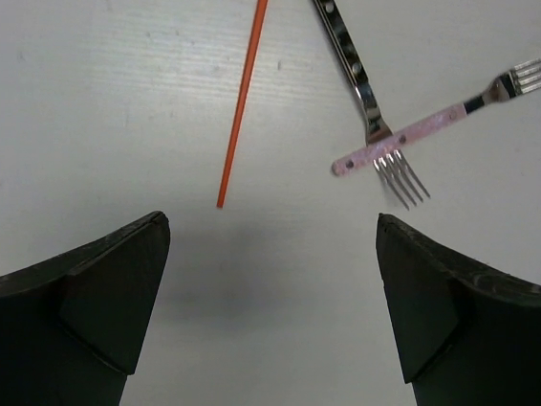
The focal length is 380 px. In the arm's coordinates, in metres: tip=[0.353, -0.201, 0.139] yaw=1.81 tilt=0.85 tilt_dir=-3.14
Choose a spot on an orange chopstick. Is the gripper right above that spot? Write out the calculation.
Orange chopstick: pixel (258, 9)
Going straight down, the gripper lands at: (232, 191)
Offset right in the image ≈ 0.018 m
Offset up in the image ≈ 0.127 m
Image right, in the arm's axes = (cos(yaw), sin(yaw)) = (cos(1.81), sin(1.81)) = (-0.237, 0.972)
Image up, in the arm's axes = (-sin(yaw), cos(yaw)) = (-0.972, -0.237)
Move = offset right × image right + offset up × image up = 0.018 × (-0.237, 0.972) + 0.127 × (-0.972, -0.237) = (-0.128, -0.013) m
Target = tip + move = (0.353, -0.201) + (-0.128, -0.013) = (0.225, -0.214) m
Length of the move = √((-0.128)² + (-0.013)²) = 0.129 m
Lined up (within 0.02 m)? 0.129 ≥ 0.02, so no
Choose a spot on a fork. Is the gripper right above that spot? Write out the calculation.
Fork: pixel (534, 75)
Going straight down, the gripper lands at: (232, 191)
Offset right in the image ≈ 0.254 m
Offset up in the image ≈ 0.096 m
Image right, in the arm's axes = (cos(yaw), sin(yaw)) = (cos(1.81), sin(1.81)) = (-0.237, 0.972)
Image up, in the arm's axes = (-sin(yaw), cos(yaw)) = (-0.972, -0.237)
Move = offset right × image right + offset up × image up = 0.254 × (-0.237, 0.972) + 0.096 × (-0.972, -0.237) = (-0.154, 0.224) m
Target = tip + move = (0.353, -0.201) + (-0.154, 0.224) = (0.199, 0.023) m
Length of the move = √((-0.154)² + 0.224²) = 0.272 m
Lined up (within 0.02 m)? 0.272 ≥ 0.02, so no
